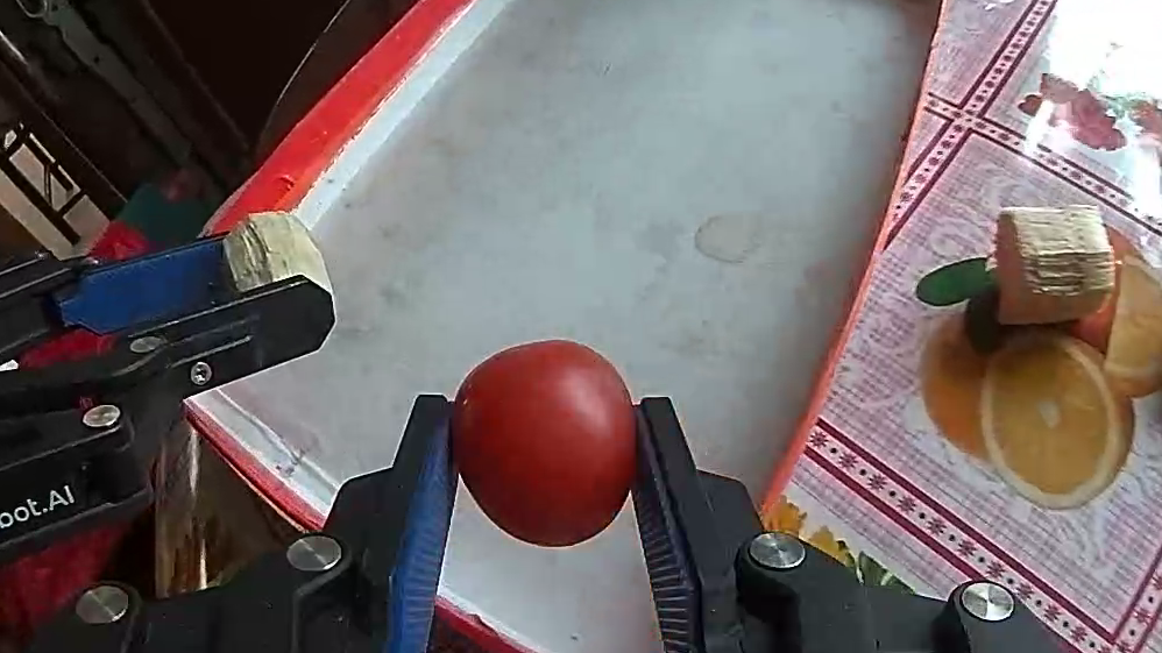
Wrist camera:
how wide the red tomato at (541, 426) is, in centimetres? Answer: ~2.8 centimeters
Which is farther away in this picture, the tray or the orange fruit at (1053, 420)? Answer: the tray
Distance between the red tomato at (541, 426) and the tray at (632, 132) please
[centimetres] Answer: ~16.4 centimeters
